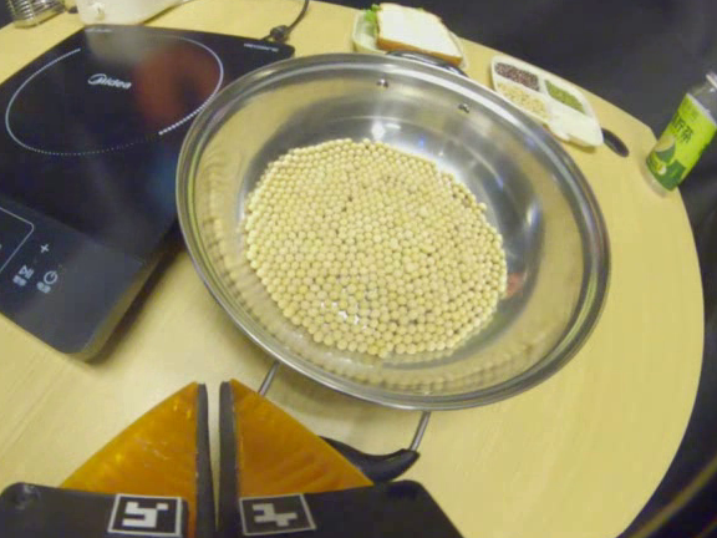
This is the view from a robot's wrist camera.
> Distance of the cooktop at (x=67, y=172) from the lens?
Looking through the camera, the cooktop at (x=67, y=172) is about 7.6 inches away.
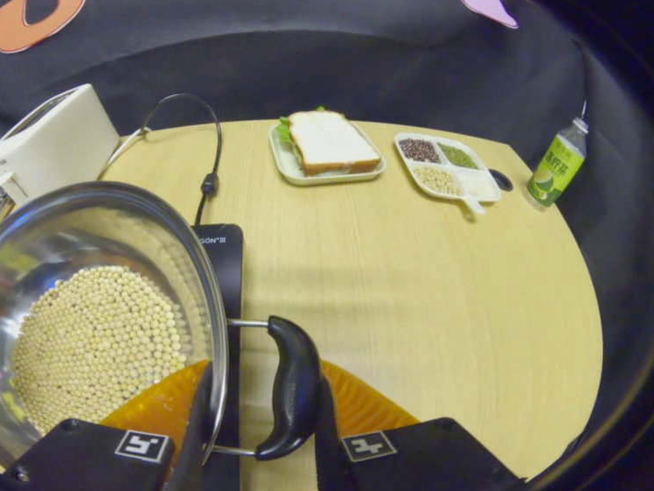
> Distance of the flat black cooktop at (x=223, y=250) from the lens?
Looking through the camera, the flat black cooktop at (x=223, y=250) is about 8.6 inches away.
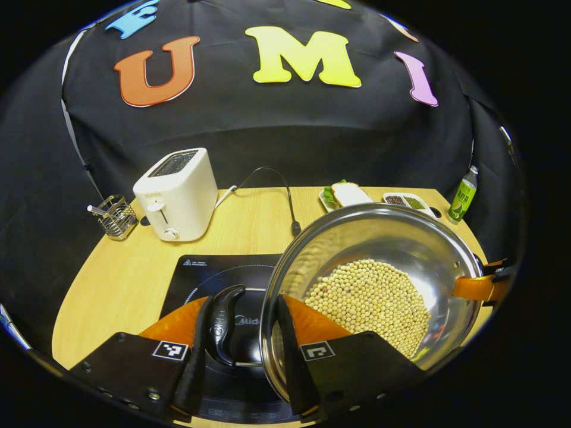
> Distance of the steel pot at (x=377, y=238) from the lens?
Looking through the camera, the steel pot at (x=377, y=238) is about 8.8 inches away.
